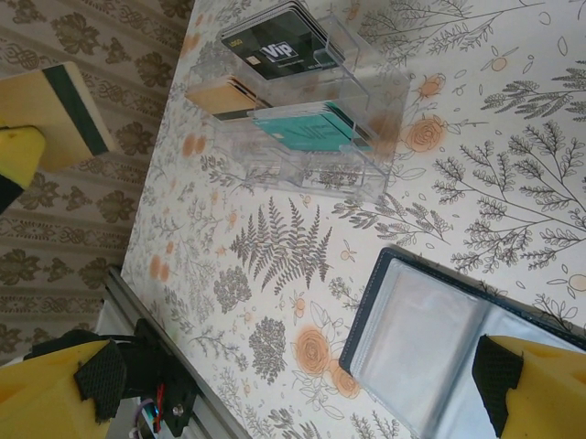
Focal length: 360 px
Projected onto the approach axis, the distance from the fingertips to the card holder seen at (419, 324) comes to 11.3 cm.
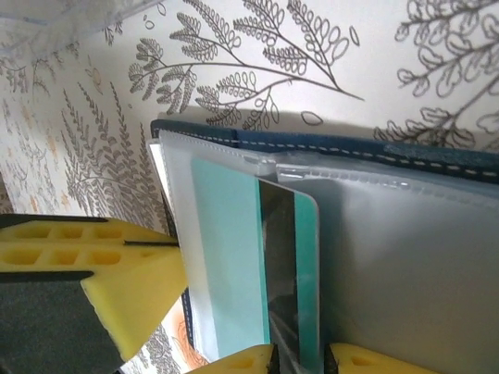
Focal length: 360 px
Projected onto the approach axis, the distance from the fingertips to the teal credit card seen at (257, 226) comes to 1.5 cm.
